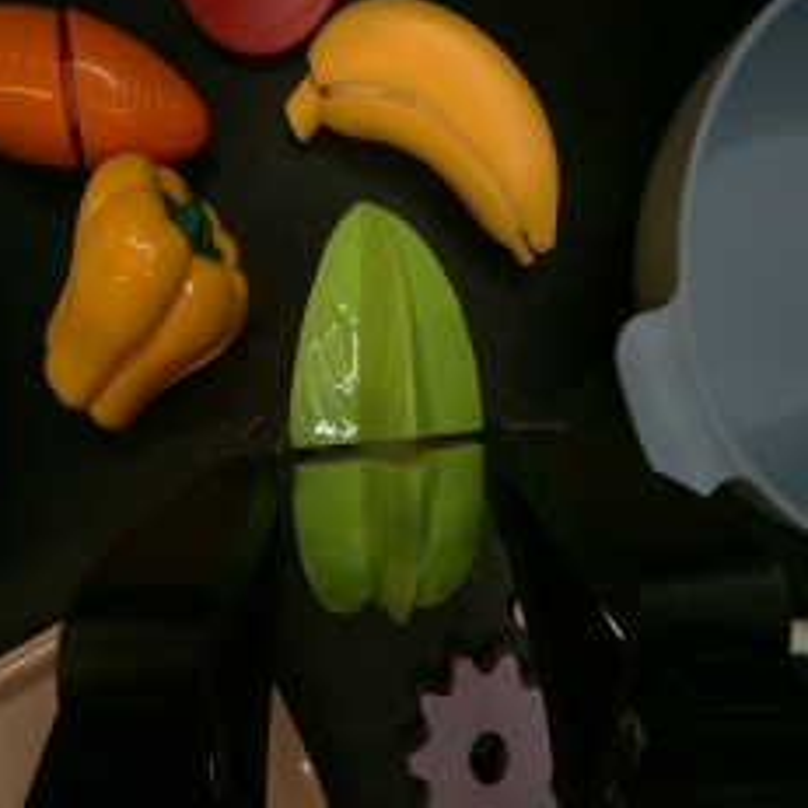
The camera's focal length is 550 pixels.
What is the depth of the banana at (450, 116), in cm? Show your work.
Real span ≈ 7.9 cm
Edge pixels: (317, 42), (558, 176)
Span in the image = sqrt((558 - 317)^2 + (176 - 42)^2) = 276 px
Distance = focal length * real span / span in the image = 550 * 7.9 / 276 = 15.7 cm
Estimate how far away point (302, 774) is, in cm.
17.6
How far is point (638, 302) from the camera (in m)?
0.166
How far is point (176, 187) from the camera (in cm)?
15.8
